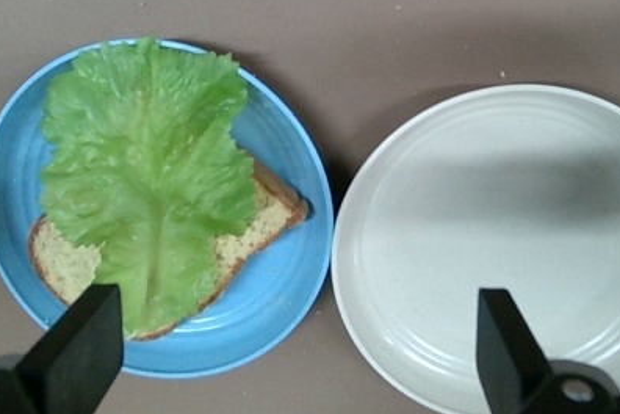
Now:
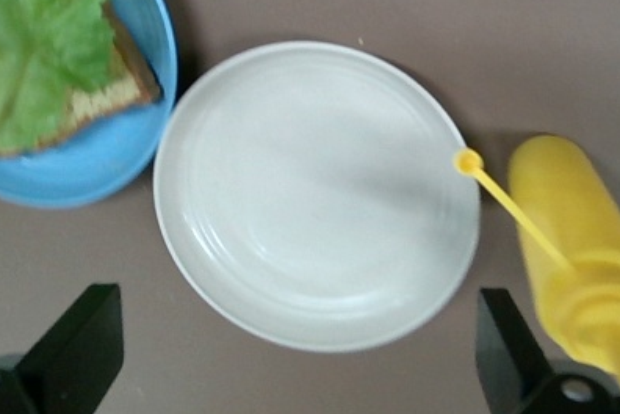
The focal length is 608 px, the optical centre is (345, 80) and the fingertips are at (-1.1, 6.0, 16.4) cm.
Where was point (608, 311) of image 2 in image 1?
out of view
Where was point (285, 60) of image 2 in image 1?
[433, 123]
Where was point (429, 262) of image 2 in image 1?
out of view
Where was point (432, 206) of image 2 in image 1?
out of view
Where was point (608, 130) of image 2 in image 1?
out of view
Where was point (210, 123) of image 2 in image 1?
[375, 219]
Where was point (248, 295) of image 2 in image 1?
[473, 387]
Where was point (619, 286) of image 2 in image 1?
out of view
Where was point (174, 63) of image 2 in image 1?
[320, 168]
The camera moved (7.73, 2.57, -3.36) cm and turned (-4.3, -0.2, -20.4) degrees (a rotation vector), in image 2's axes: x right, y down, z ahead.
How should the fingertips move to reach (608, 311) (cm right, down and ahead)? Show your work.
In image 1: out of view, so can't triangulate
Depth by eye ≈ 21.4 cm
Right of the camera ≈ 9.4 cm
Down from the camera ≈ 8.2 cm
Offset = (right, down, depth) - fingertips = (9.4, 8.2, 21.4) - (-1.1, 6.0, 16.4) = (10.5, 2.2, 5.0) cm
Between the fingers? no
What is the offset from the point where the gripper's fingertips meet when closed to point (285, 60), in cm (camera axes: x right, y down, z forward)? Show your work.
In image 1: (433, 123)
Lens distortion: small
Corrected for the turn = (433, 123) rotated by (4.3, 0.2, 20.4) degrees = (422, 106)
Shift in x = 422 - 285 = 137 px
Pixels from centre = 422 - 345 = 77 px
Depth = (focal length · move right - pixels from centre · move ahead) / shift = (608 · 7.73 - 77 · (-3.36)) / 137 = (4699.84 - (-258.72)) / 137 = 4958.56 / 137 = 36.2 cm
Right of the camera = (x - centre x) · depth / focal length = (285 - 345) · 36.2 / 608 = -3.6 cm
Down from the camera = (y - centre y) · depth / focal length = (60 - 80) · 36.2 / 608 = -1.2 cm
Offset = (right, down, depth) - fingertips = (-3.6, -1.2, 36.2) - (-1.1, 6.0, 16.4) = (-2.5, -7.2, 19.8) cm
Between the fingers? no
